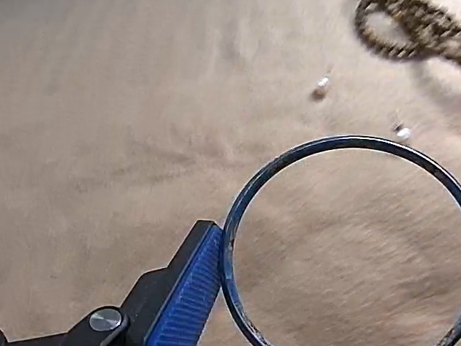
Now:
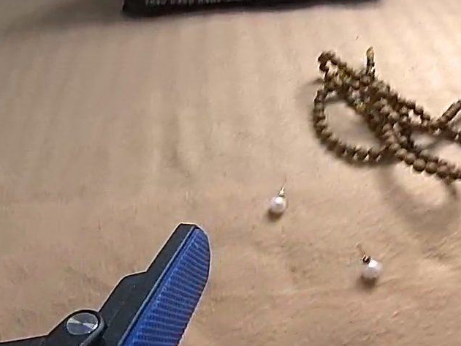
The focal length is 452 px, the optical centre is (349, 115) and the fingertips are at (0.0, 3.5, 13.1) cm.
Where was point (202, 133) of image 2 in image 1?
[257, 34]
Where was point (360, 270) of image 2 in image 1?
[392, 138]
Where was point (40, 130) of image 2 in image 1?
[108, 37]
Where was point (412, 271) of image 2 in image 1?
[439, 143]
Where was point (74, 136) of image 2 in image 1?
[140, 39]
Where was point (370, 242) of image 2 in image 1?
[402, 118]
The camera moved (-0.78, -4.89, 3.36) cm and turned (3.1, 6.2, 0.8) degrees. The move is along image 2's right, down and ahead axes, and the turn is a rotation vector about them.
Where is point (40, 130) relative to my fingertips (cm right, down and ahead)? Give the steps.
In image 1: (108, 37)
Lens distortion: too large to triangulate
Depth ≈ 24.8 cm
Right of the camera ≈ -20.5 cm
Down from the camera ≈ 1.0 cm
Offset = (right, down, depth) − fingertips = (-20.5, 1.0, 24.8) − (0.0, 3.5, 13.1) = (-20.5, -2.5, 11.7) cm
Between the fingers? no
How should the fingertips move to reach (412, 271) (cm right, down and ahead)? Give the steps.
In image 1: (439, 143)
Lens distortion: too large to triangulate
Depth ≈ 21.0 cm
Right of the camera ≈ 3.1 cm
Down from the camera ≈ 7.7 cm
Offset = (right, down, depth) − fingertips = (3.1, 7.7, 21.0) − (0.0, 3.5, 13.1) = (3.1, 4.2, 7.9) cm
Between the fingers? no
